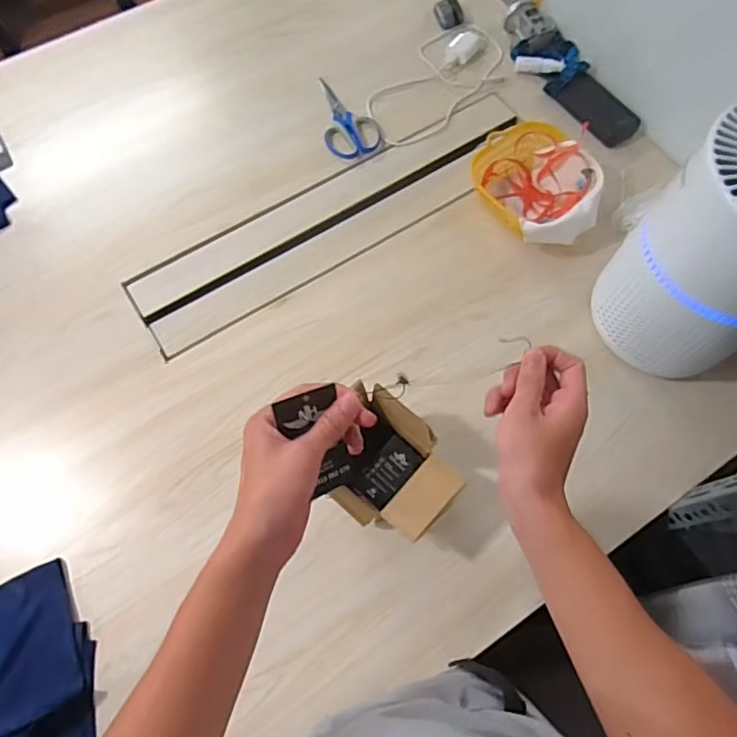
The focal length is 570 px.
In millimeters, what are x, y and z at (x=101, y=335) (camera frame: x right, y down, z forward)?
(-373, -45, 791)

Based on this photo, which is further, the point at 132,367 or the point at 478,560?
the point at 132,367

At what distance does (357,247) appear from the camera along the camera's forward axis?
2.759 ft

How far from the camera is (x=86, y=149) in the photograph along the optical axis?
912 mm

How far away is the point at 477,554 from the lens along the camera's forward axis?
69.0 centimetres

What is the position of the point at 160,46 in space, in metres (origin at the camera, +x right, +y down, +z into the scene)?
(-0.355, -0.547, 0.963)

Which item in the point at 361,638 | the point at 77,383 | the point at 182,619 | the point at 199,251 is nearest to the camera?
the point at 182,619

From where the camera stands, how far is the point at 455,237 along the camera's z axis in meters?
0.843

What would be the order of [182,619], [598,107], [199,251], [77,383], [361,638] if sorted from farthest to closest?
[598,107] → [199,251] → [77,383] → [361,638] → [182,619]

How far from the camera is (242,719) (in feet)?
1.940

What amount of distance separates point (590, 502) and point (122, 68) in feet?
3.333

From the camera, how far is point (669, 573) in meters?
0.779

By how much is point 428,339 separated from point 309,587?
36.0cm

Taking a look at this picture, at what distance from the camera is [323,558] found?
70.3cm

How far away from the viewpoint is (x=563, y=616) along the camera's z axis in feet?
1.323

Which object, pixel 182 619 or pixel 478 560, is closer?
pixel 182 619

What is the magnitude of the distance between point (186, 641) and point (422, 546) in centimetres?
39.1

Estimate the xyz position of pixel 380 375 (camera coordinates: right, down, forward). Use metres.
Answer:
(0.017, 0.009, 0.780)

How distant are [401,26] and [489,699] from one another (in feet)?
3.362

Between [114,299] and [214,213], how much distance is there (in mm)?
195

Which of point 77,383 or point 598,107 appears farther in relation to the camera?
point 598,107

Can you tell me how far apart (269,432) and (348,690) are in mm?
368

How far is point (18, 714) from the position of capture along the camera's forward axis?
23.17 inches
